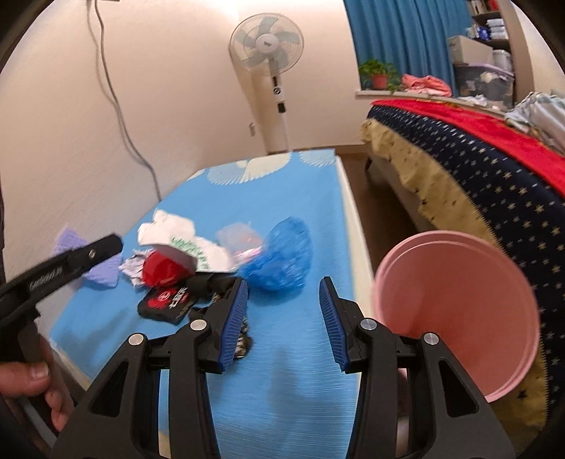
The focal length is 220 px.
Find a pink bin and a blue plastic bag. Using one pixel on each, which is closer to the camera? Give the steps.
Pink bin: at (450, 284), depth ≈ 27.2 cm
Blue plastic bag: at (281, 267), depth ≈ 21.5 cm
Depths: 21.5 < 27.2
Closer to the camera: blue plastic bag
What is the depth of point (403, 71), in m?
1.486
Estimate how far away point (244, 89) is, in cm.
118.0
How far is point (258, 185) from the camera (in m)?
0.495
